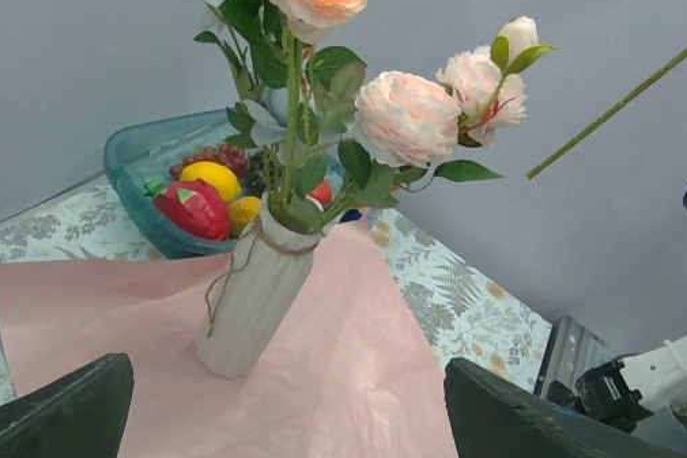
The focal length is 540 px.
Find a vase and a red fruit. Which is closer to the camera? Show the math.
Vase: pixel (249, 302), depth ≈ 54.6 cm
Red fruit: pixel (195, 207), depth ≈ 67.8 cm
Compare the depths: 54.6 < 67.8
Closer: vase
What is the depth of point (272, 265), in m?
0.508
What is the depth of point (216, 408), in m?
0.613
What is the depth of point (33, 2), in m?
0.531
